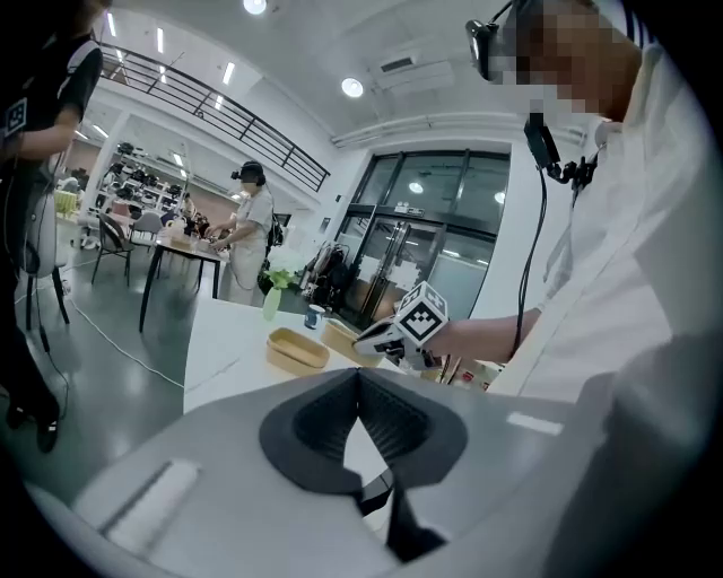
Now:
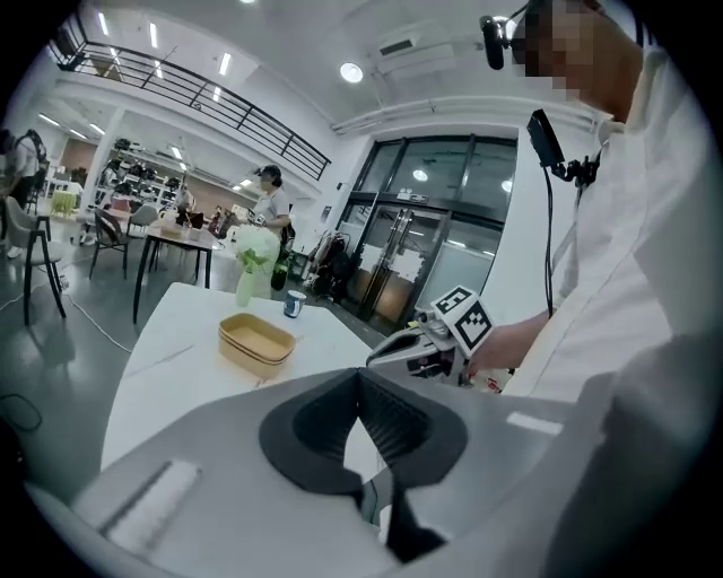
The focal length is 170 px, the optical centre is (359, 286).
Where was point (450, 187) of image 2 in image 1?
[445, 200]
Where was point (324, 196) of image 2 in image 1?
[323, 208]
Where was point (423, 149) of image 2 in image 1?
[419, 163]
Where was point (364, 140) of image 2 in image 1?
[362, 153]
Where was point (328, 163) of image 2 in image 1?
[327, 175]
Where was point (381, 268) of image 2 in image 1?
[379, 278]
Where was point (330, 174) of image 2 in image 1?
[329, 186]
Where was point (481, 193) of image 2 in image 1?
[475, 206]
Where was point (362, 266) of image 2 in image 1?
[360, 277]
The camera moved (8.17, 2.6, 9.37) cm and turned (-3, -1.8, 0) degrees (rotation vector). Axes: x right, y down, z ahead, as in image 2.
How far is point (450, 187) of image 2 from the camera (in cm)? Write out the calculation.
In image 1: (445, 200)
Lens distortion: too large to triangulate
Depth ≈ 272.7 cm
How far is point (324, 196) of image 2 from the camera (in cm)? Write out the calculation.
In image 1: (323, 208)
Lens distortion: too large to triangulate
Depth ≈ 415.3 cm
